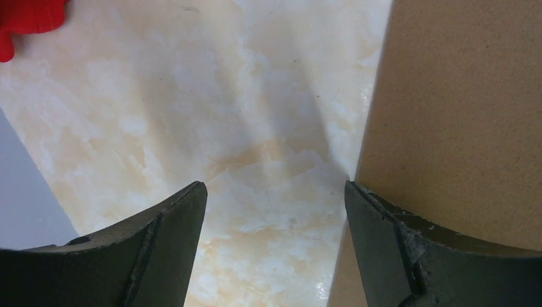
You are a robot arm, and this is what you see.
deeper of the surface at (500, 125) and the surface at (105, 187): the surface at (105, 187)
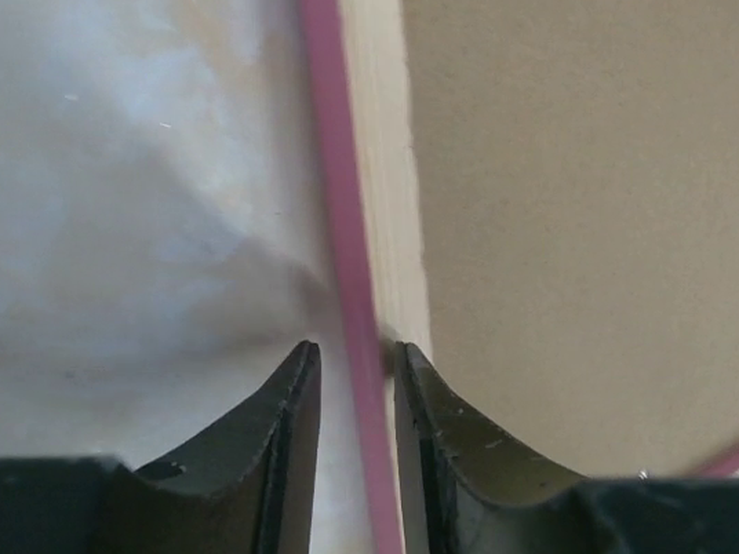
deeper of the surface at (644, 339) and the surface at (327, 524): the surface at (644, 339)
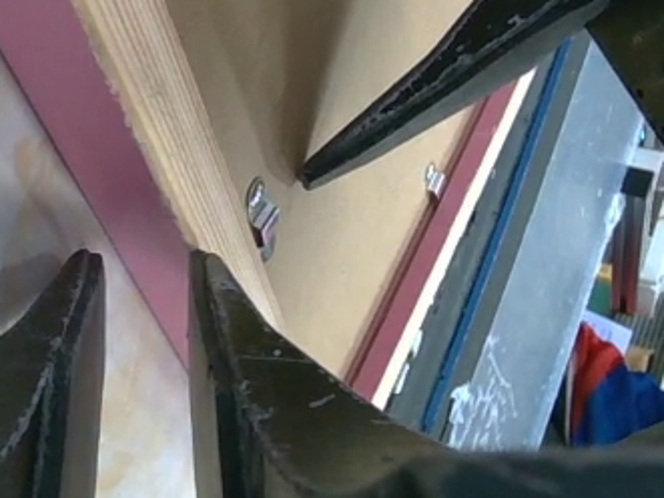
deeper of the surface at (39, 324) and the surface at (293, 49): the surface at (293, 49)
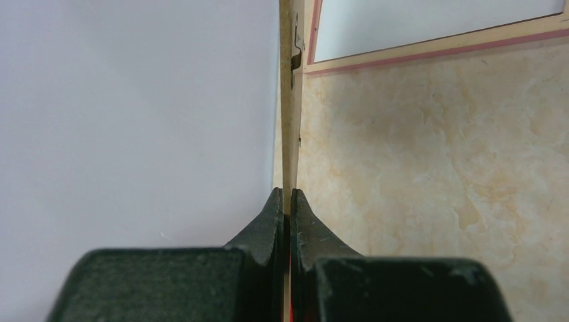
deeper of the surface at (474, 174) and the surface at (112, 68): the surface at (112, 68)
